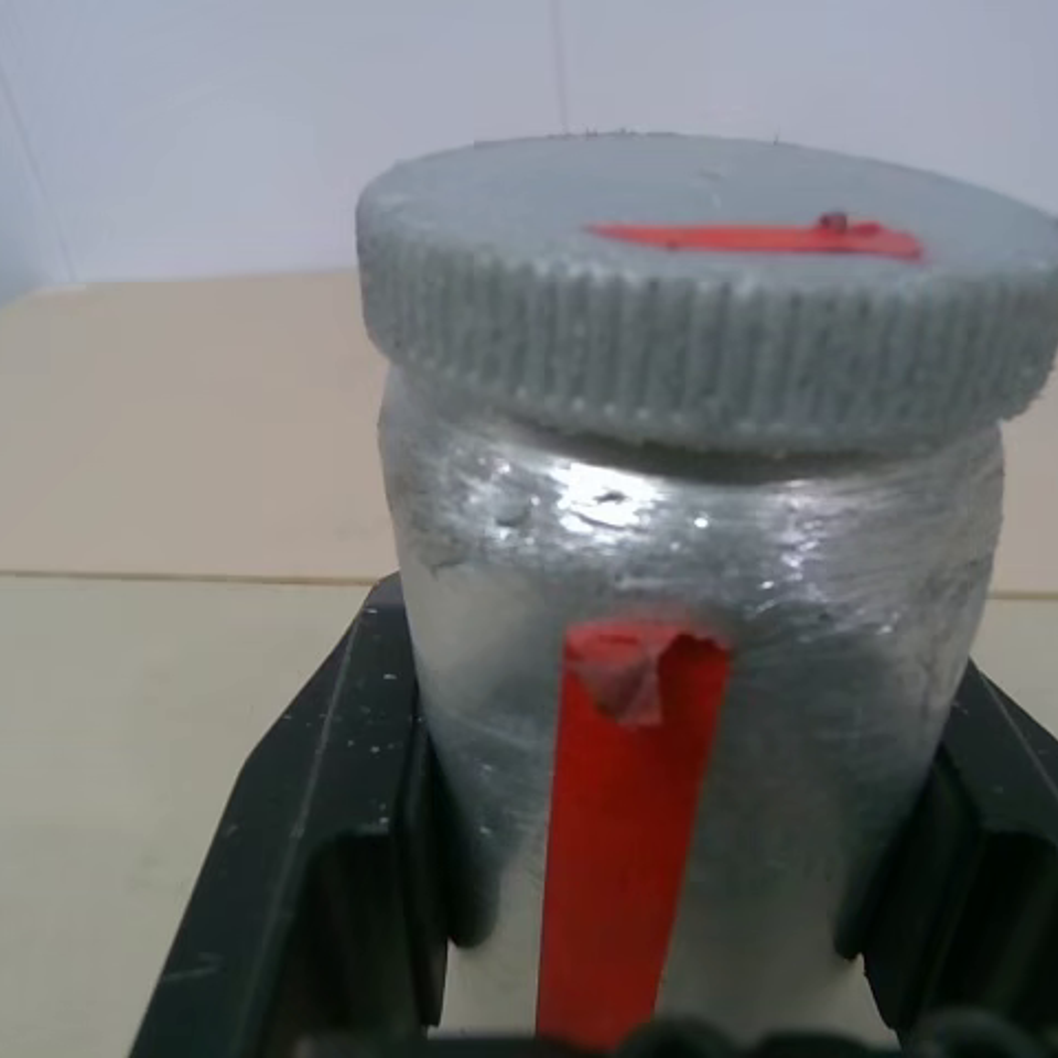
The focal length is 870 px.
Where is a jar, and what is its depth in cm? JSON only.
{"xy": [757, 486], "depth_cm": 5.3}
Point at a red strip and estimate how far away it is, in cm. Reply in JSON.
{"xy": [611, 902], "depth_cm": 5.9}
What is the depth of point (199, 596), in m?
0.23
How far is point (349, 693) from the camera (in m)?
0.07
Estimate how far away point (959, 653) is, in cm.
6.0
